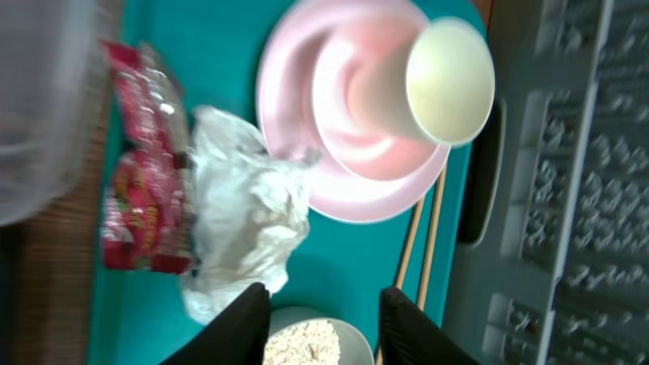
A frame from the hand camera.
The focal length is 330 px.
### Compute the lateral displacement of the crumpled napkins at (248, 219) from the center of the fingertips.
Should be 48 millimeters left.

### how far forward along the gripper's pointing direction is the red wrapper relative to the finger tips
99 millimeters.

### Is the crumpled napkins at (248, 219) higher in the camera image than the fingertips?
Yes.

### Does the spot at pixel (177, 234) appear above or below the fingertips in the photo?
The spot at pixel (177, 234) appears above the fingertips in the photo.

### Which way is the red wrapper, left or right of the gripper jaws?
Left.

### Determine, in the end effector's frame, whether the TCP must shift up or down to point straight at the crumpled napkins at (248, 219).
Move down.

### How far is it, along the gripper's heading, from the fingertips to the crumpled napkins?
107 millimeters forward.

